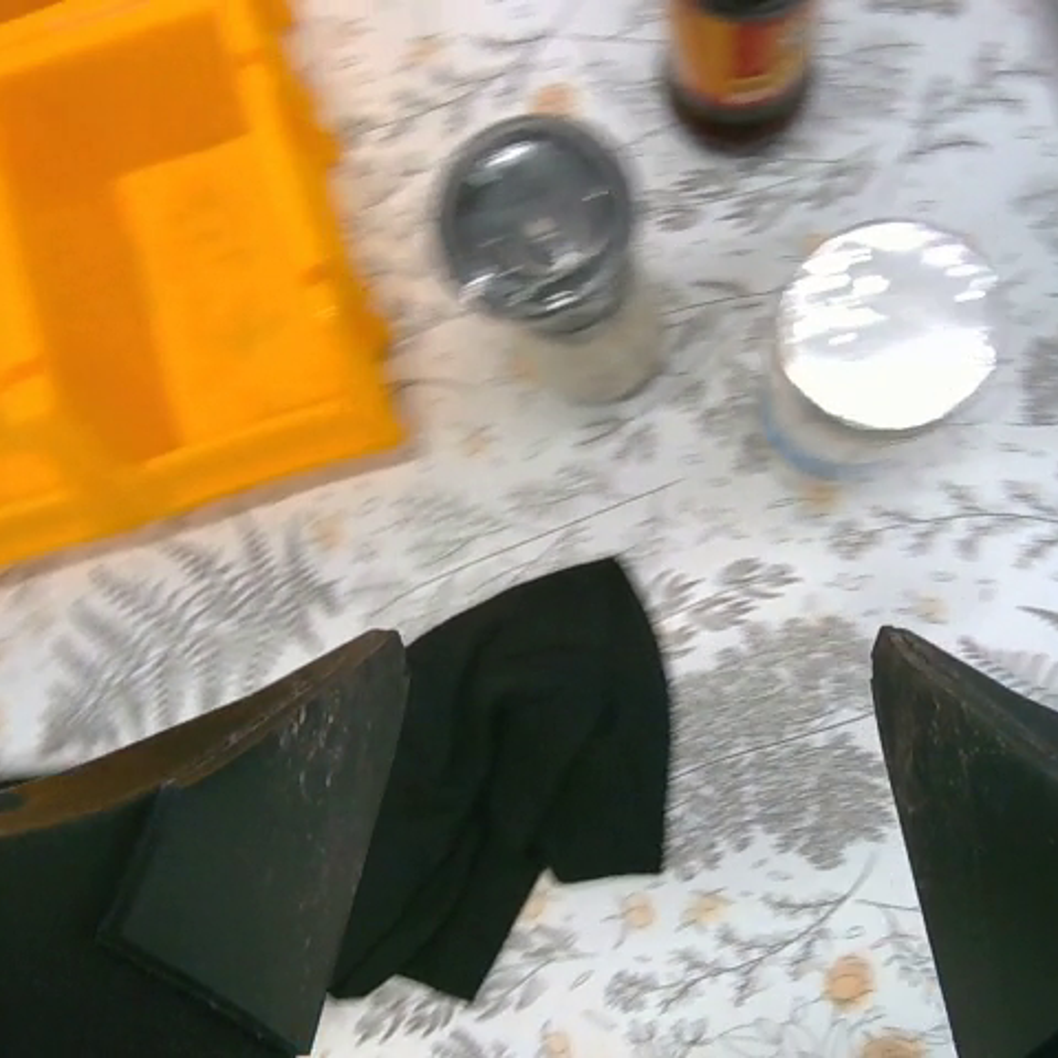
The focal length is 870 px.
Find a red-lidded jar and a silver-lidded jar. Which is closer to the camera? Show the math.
Red-lidded jar: at (739, 54), depth ≈ 30.6 cm
Silver-lidded jar: at (887, 318), depth ≈ 22.6 cm
Comparison: 22.6 < 30.6
Closer: silver-lidded jar
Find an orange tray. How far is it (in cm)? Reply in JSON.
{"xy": [162, 336], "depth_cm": 39.5}
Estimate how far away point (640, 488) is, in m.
0.379
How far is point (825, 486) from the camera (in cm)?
37.3
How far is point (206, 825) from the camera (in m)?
0.084
